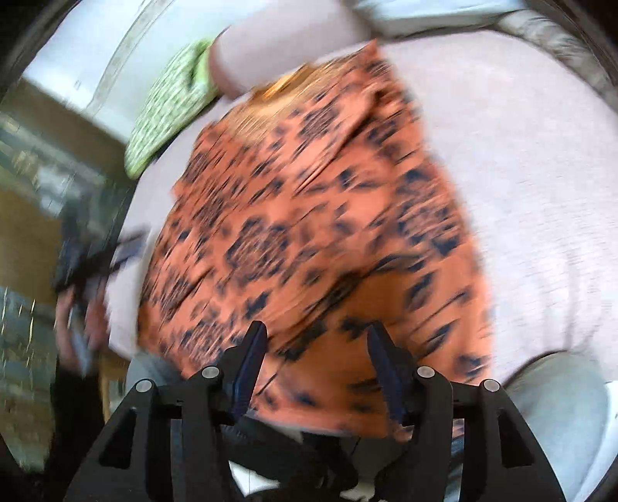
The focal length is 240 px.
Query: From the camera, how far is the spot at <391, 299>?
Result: 159 mm, roughly.
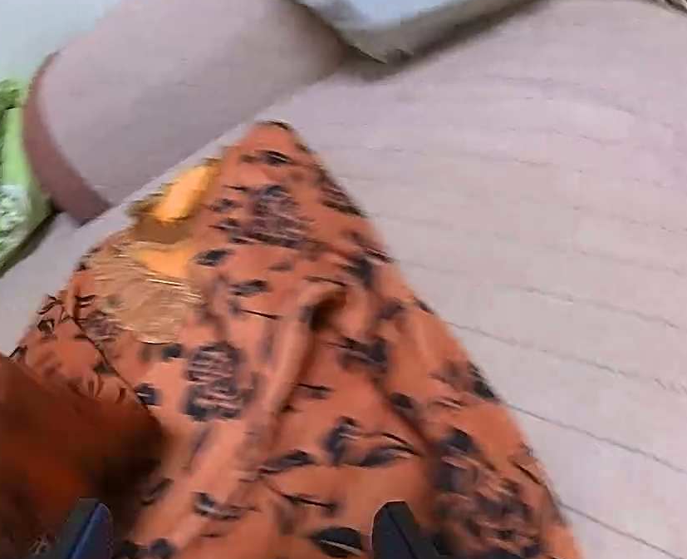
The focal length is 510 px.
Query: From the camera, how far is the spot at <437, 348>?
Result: 244 mm, roughly.
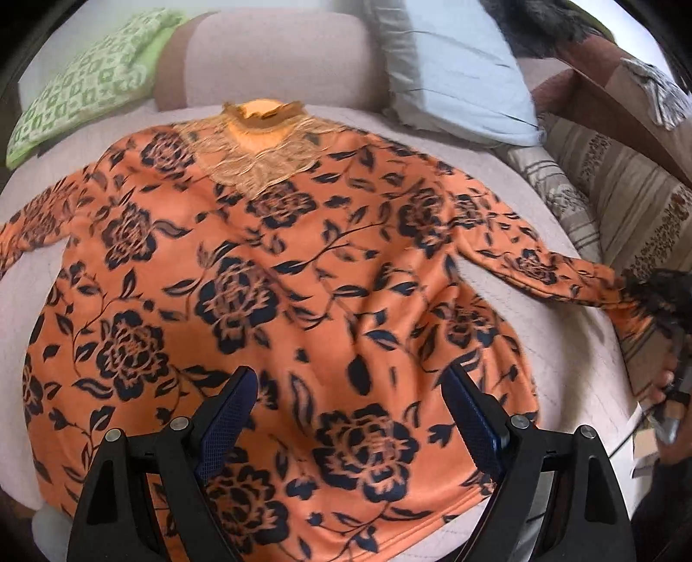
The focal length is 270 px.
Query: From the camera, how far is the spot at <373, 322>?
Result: 180 mm, roughly.
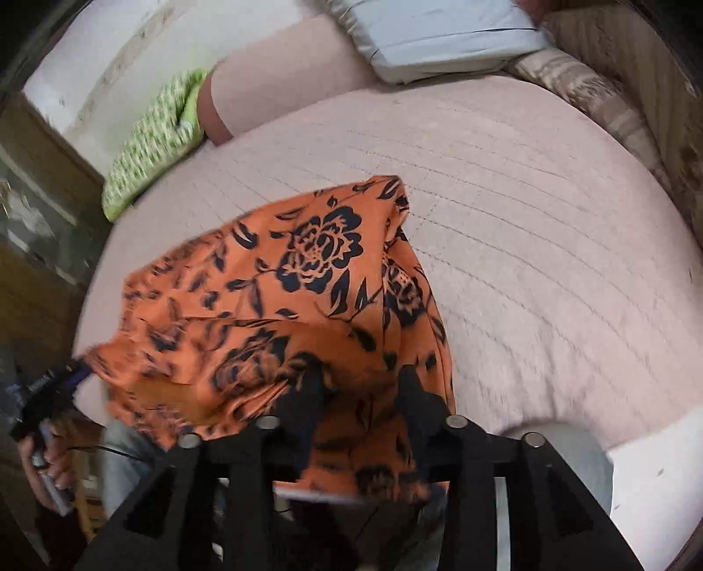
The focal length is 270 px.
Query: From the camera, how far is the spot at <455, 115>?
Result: 289 mm, roughly.
